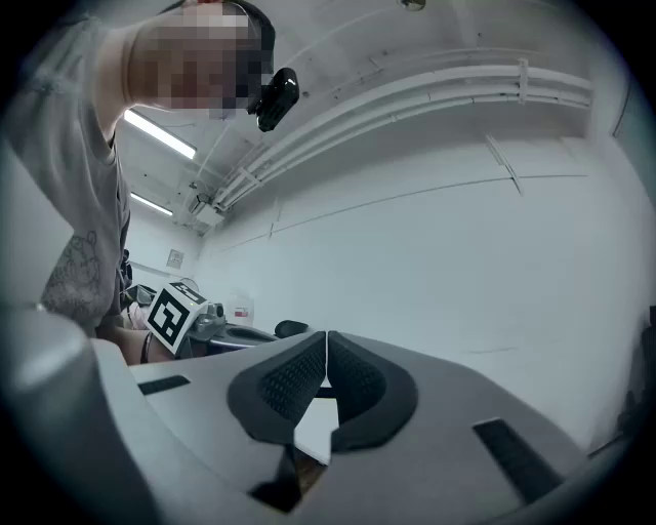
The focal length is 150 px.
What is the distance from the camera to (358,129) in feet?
3.658

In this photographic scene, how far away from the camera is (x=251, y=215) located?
97.37 inches

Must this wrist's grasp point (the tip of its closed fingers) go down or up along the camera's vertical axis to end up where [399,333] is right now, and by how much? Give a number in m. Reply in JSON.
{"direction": "down", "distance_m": 0.384}

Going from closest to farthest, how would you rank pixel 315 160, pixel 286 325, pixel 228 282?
pixel 286 325, pixel 315 160, pixel 228 282

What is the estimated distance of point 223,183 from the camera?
240.4 centimetres

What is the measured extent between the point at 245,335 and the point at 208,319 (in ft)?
0.204

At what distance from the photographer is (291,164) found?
151.3 cm

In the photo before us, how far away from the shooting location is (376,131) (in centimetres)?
145.8

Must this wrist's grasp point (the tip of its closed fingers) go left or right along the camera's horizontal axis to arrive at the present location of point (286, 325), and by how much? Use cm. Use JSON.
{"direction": "left", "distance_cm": 34.3}

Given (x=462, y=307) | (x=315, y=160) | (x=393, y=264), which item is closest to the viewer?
(x=462, y=307)

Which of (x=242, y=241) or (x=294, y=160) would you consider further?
(x=242, y=241)

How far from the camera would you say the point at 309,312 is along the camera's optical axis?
1221mm

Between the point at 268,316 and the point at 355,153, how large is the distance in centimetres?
199.6

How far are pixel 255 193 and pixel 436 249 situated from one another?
3.091 meters

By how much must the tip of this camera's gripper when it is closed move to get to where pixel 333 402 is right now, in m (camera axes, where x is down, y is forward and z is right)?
(0.720, 0.558, 0.031)

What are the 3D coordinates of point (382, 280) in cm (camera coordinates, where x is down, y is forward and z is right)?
(13.5, 97.8, 35.1)

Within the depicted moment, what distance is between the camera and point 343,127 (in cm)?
110.4

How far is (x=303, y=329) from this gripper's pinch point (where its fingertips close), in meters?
1.145

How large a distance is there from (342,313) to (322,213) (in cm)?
94.6

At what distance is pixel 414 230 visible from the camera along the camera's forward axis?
0.953 metres

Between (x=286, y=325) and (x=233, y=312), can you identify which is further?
(x=233, y=312)

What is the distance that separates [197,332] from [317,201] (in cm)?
160.5

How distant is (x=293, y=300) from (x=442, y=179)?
1.561 m

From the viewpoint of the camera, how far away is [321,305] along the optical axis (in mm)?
1180

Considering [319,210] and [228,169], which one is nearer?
[319,210]

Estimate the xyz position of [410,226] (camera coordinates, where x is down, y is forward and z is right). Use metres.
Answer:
(-0.230, 0.976, 0.555)

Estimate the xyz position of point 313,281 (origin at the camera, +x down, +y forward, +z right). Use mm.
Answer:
(183, 1294, -135)
